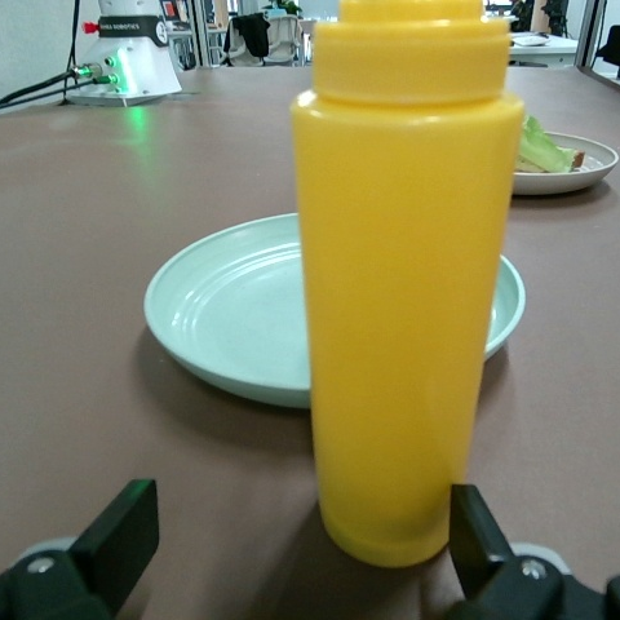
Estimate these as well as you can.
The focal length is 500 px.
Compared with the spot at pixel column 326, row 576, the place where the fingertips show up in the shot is higher.
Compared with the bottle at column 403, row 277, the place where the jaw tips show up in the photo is lower.
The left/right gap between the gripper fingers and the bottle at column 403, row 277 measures 0.023 m right.
